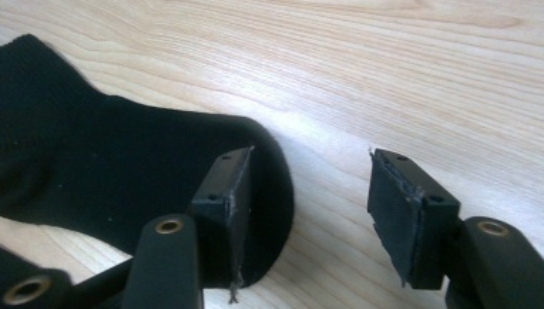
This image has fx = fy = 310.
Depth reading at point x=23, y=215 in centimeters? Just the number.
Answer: 17.3
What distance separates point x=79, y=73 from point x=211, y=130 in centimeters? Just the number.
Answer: 12.5
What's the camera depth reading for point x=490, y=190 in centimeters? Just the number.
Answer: 12.5
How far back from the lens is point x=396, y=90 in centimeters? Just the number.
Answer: 15.6
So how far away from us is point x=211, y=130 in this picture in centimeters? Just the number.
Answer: 16.5
